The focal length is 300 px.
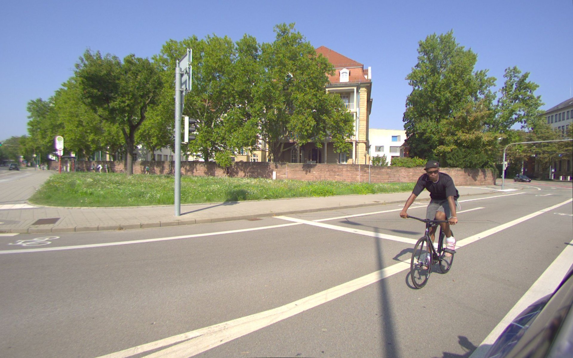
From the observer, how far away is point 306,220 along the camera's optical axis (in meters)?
9.74

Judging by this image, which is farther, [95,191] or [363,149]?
[363,149]

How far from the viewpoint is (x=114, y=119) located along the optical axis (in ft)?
78.2

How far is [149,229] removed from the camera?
786 cm

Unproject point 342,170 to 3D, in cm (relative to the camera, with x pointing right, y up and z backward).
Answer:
(737, 65, -3673)

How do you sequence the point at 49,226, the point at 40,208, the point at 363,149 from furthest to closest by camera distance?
1. the point at 363,149
2. the point at 40,208
3. the point at 49,226

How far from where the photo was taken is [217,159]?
4037cm

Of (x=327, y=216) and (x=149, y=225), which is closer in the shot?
(x=149, y=225)

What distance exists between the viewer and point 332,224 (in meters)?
9.06

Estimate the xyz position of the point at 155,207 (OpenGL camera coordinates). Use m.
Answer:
(-4.61, -1.12, -10.72)

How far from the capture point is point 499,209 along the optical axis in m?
13.1

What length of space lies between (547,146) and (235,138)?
8579 cm

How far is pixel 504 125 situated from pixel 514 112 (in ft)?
6.72

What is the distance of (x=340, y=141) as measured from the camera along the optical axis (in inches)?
1432

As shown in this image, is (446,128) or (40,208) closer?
(40,208)

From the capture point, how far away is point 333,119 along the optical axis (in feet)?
118

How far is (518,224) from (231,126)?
1221 inches

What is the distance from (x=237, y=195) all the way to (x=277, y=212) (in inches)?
125

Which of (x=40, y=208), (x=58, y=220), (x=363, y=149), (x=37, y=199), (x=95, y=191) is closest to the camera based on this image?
(x=58, y=220)

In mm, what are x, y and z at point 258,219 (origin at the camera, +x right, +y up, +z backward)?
(-781, -1389, -9785)

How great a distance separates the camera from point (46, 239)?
6.62 m

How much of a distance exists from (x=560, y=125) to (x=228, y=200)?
10026cm

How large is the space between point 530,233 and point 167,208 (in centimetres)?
1108
